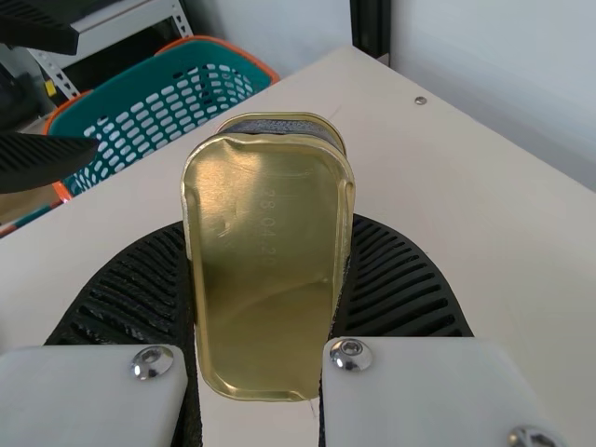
Camera distance of the point at x=399, y=82, in cm?
48.2 cm
Give me the depth of the point at x=490, y=133. Report lengths in cm.
40.4 cm
what is distance between the point at x=237, y=330 and the point at x=530, y=37
Report lengths in cm.
41.0 cm
